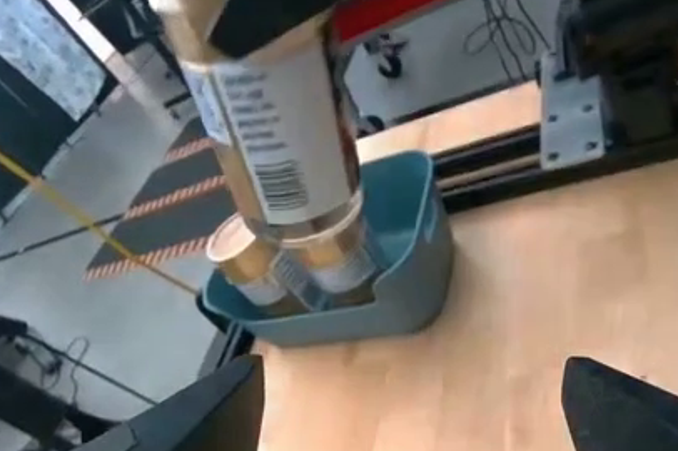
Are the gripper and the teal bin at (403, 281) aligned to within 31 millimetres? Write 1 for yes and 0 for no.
0
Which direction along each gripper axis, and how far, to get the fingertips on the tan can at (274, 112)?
Seen from the gripper's frame, the fingertips reach the tan can at (274, 112) by moving 42 millimetres to the left, 50 millimetres up and 101 millimetres forward.
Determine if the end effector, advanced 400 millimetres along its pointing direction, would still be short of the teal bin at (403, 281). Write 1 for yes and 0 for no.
0
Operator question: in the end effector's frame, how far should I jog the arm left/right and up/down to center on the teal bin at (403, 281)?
The in-plane displacement from the gripper axis to the teal bin at (403, 281) amounts to 14 millimetres to the right and 65 millimetres down.
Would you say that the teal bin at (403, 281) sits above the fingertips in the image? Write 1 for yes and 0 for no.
1.
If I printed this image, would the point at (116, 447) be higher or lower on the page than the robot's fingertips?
In the image, the point at (116, 447) appears lower than the robot's fingertips.
